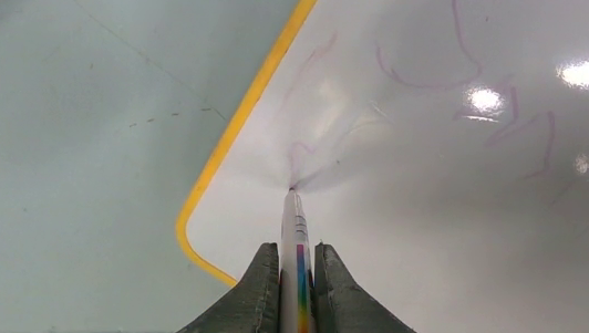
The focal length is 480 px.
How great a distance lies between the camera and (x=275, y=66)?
200mm

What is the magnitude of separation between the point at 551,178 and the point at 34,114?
0.28 m

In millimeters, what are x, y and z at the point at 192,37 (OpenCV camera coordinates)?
(-67, -84, 318)

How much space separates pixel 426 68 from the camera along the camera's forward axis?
7.34 inches

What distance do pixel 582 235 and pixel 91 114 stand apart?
0.27 m

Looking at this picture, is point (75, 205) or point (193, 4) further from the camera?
point (193, 4)

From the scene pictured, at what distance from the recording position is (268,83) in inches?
8.00

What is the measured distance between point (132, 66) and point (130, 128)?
0.04m

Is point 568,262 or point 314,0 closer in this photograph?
point 314,0

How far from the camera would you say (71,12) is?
1.000 feet

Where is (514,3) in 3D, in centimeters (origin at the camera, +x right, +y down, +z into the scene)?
(7.8, -5.7, 17.0)

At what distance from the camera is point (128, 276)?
28.1 cm

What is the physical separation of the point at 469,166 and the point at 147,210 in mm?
189

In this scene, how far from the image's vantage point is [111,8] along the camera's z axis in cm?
31.1

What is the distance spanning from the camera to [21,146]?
0.28 metres

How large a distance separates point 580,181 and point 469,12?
84mm

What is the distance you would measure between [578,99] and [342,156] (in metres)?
0.09

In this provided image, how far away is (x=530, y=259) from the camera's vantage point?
0.21m

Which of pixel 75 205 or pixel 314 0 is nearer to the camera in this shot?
pixel 314 0

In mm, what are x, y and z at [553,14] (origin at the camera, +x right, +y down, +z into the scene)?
(91, -53, 169)

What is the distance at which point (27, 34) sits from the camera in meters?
0.30

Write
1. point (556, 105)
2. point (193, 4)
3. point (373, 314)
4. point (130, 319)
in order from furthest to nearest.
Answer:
1. point (193, 4)
2. point (130, 319)
3. point (556, 105)
4. point (373, 314)

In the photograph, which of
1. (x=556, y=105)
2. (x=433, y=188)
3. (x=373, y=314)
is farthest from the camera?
(x=433, y=188)
